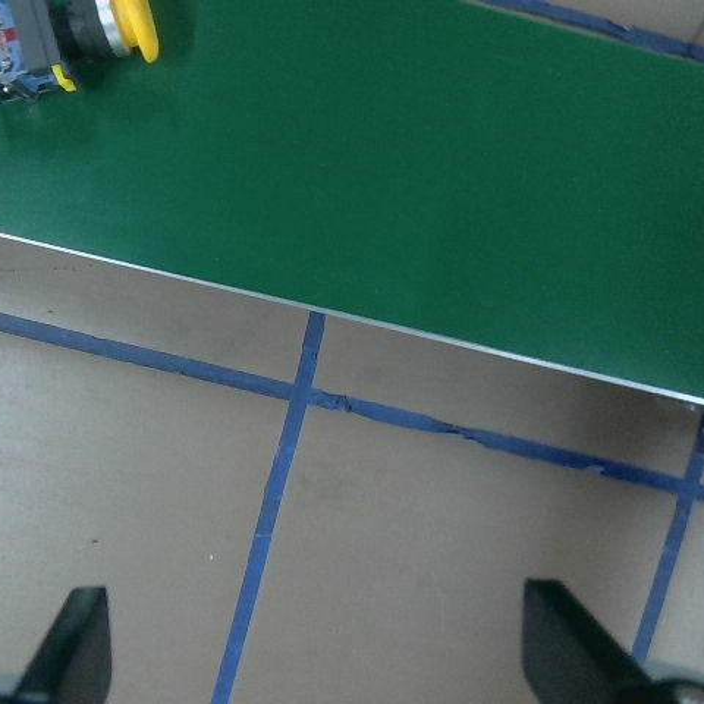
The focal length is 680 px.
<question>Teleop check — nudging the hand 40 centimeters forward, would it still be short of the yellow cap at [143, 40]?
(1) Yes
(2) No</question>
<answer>(2)</answer>
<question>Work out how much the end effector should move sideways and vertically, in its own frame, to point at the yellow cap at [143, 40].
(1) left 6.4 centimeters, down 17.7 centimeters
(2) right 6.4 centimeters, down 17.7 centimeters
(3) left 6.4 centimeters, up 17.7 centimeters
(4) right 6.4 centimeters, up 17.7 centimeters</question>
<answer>(3)</answer>
